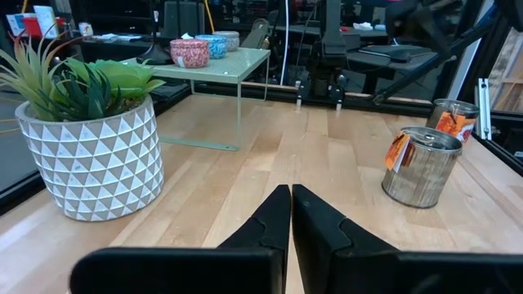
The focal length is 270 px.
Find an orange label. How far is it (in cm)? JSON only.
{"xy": [454, 125], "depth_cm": 46.0}
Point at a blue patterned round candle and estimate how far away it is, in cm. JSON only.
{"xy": [216, 40], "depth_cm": 51.1}
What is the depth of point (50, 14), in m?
2.038
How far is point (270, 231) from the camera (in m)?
0.066
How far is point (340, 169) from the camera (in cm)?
42.9
